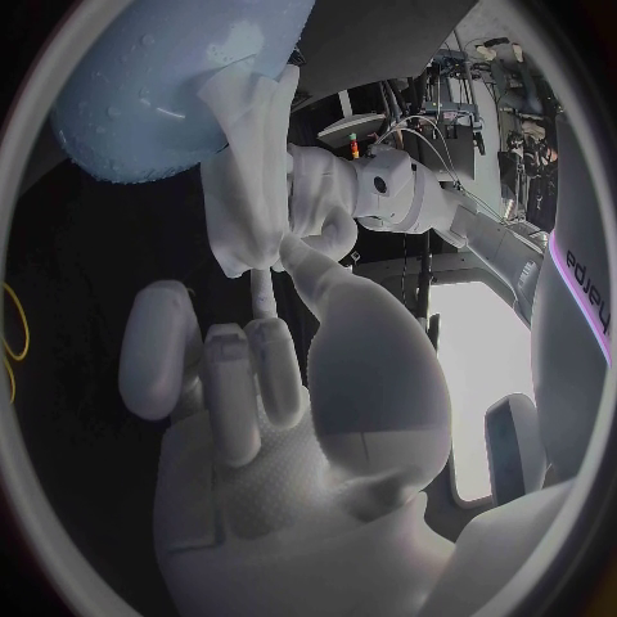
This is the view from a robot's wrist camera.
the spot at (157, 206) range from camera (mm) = 420
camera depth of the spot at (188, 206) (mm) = 535
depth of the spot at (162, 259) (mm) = 460
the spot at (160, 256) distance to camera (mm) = 450
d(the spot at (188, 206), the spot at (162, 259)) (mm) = 199
